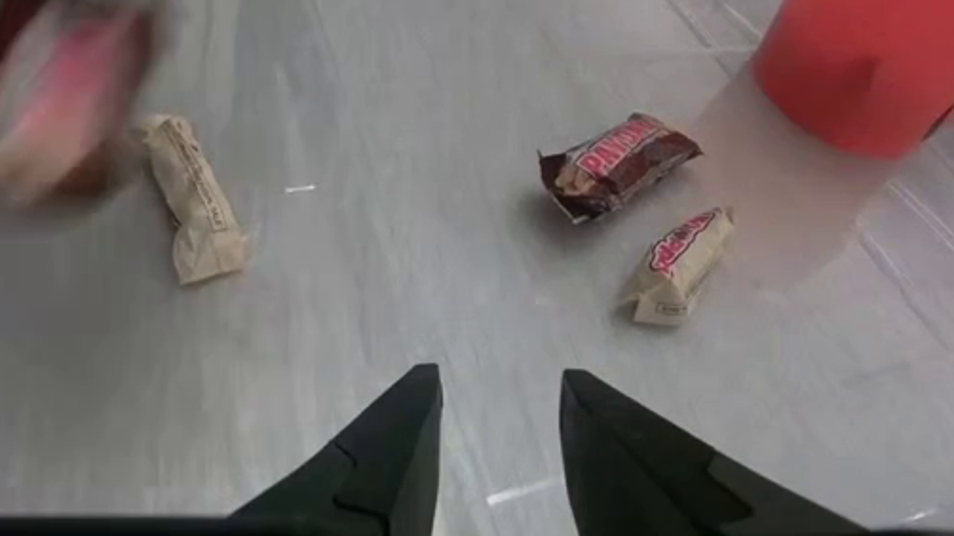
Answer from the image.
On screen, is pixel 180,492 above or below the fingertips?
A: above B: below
B
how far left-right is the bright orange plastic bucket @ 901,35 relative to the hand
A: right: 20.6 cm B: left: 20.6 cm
A
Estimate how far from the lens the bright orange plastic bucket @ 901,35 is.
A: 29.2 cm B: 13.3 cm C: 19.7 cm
A
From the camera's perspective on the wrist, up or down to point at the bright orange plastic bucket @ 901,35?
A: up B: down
A
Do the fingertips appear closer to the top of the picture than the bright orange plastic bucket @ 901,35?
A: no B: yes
A
